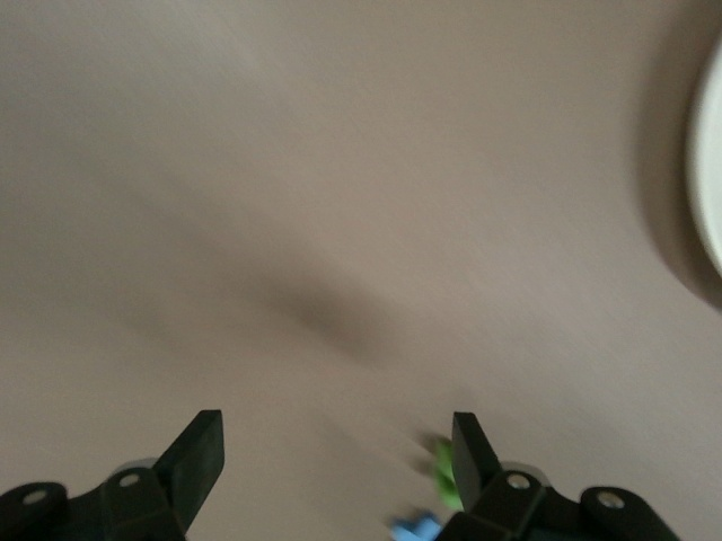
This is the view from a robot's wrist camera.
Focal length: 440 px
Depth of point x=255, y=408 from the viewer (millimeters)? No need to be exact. 219 mm.
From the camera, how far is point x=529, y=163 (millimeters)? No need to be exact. 204 mm.
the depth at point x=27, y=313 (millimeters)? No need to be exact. 207 mm.
